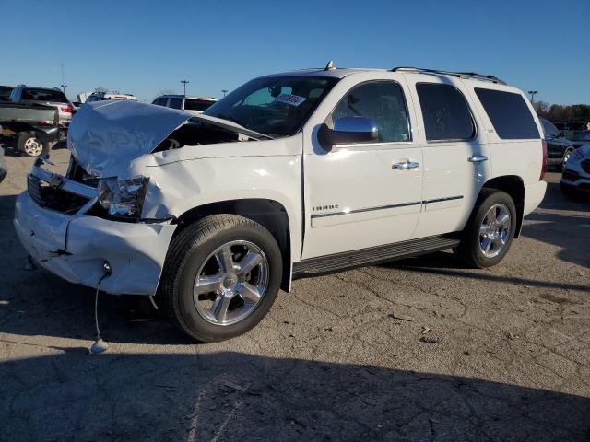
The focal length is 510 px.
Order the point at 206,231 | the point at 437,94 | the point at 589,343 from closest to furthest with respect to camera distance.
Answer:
the point at 206,231, the point at 589,343, the point at 437,94

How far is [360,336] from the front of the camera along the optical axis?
3.67m

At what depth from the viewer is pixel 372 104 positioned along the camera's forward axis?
4203 mm

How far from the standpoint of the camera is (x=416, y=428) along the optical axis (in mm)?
2629

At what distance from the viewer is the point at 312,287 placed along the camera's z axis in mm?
4605

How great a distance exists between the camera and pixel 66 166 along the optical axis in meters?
3.95

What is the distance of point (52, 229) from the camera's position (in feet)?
10.5

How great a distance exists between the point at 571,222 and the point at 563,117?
171 feet

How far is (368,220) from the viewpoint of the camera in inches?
160

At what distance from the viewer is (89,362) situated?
311cm

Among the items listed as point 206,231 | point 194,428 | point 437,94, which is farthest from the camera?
point 437,94

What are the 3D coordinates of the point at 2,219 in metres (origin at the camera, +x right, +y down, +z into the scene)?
(-3.69, -0.02, 6.37)

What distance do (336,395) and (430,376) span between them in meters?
0.67

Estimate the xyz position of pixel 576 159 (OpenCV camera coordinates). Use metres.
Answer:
(5.96, -1.30, 10.69)

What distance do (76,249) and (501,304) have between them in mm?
3459

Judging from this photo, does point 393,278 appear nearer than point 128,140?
No

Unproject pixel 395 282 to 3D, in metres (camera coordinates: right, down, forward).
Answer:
(0.96, 0.59, 4.84)

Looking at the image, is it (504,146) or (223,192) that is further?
(504,146)

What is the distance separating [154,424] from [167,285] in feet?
2.86

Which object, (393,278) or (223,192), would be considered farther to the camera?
(393,278)

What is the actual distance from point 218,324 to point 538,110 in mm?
61421

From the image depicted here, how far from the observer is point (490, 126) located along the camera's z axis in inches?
199

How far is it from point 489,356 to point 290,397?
1487mm
